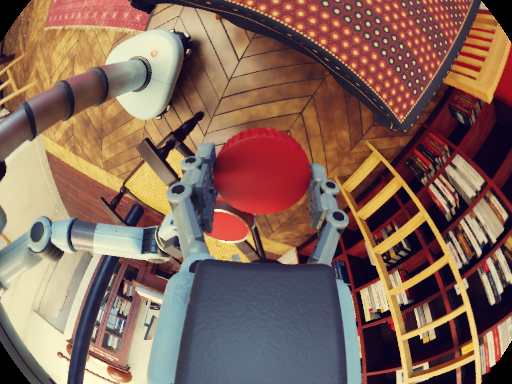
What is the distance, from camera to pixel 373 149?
1001 millimetres

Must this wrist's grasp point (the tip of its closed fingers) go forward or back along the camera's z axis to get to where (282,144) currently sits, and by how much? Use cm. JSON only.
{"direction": "back", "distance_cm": 3.1}

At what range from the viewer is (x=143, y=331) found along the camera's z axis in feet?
6.12

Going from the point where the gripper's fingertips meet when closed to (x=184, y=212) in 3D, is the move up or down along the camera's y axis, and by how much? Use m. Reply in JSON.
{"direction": "down", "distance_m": 0.026}

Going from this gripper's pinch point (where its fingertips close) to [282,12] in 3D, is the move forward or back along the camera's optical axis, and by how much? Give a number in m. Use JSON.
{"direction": "forward", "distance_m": 0.045}

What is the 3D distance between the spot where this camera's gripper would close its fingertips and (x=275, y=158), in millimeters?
26

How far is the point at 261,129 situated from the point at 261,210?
7.1 cm

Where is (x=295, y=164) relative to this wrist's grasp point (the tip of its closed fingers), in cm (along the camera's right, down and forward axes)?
(2.3, -0.3, -2.1)

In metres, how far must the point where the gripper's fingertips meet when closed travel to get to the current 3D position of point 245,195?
0.02

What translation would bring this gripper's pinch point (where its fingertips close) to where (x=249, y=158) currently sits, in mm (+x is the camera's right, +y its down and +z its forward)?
(-10, -7, -23)

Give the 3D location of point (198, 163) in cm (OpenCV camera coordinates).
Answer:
(-3.7, -1.8, 11.0)

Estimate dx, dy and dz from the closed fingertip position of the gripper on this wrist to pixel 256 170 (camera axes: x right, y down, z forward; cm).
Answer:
(-0.5, 0.0, -1.7)

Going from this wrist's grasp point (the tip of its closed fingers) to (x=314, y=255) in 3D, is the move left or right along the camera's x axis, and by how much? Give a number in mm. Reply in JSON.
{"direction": "right", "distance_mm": 23}

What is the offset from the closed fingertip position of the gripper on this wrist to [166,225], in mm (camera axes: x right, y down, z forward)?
(-149, 70, 114)

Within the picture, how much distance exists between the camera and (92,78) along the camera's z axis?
0.33m

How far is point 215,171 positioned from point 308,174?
0.228 feet

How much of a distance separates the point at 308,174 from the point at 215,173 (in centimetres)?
7.0

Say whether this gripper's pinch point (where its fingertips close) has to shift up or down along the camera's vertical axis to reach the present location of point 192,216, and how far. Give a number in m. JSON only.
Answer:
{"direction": "down", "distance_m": 0.027}

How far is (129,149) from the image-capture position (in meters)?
1.19

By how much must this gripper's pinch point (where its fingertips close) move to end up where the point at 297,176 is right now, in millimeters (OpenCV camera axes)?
(26, 4, -14)
